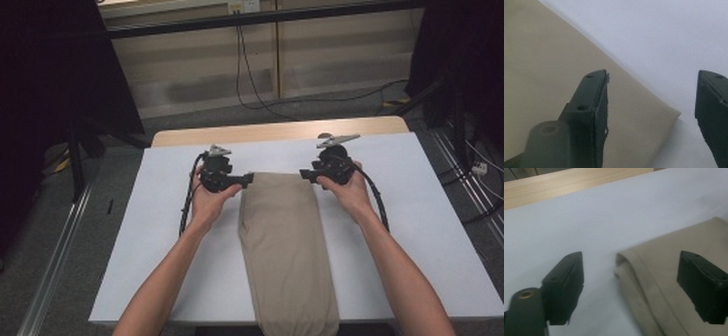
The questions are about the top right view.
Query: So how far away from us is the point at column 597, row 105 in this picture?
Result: 3.1 in
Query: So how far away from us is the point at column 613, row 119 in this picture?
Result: 5.6 in
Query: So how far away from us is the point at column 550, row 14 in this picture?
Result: 7.7 in
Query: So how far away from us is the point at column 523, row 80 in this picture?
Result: 6.4 in
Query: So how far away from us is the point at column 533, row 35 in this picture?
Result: 7.2 in
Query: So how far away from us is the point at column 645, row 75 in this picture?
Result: 6.3 in
